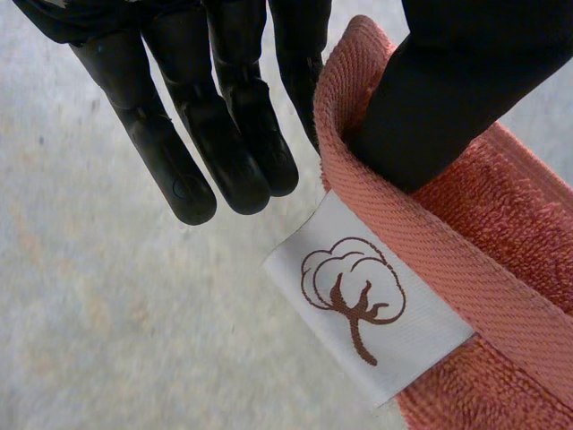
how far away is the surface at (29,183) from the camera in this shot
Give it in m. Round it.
0.56 m.
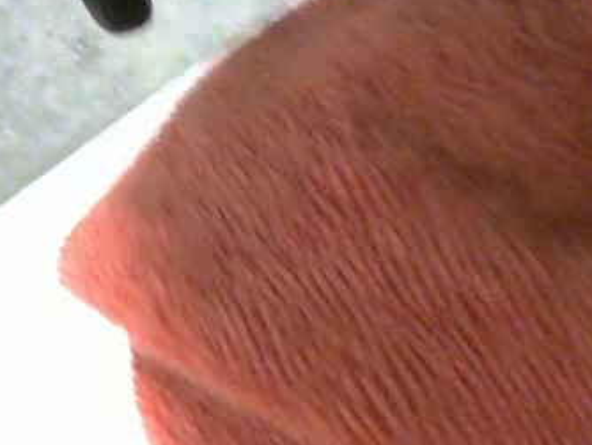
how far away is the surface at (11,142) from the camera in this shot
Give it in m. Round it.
0.63 m.
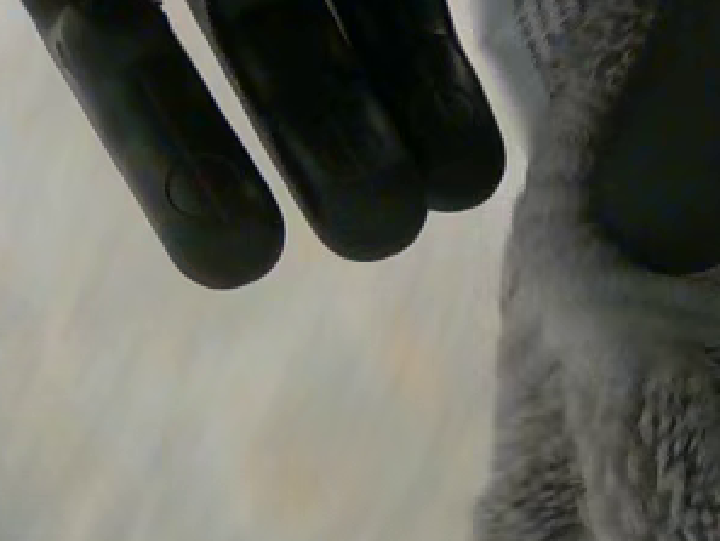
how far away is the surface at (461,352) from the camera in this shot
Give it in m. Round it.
0.53 m.
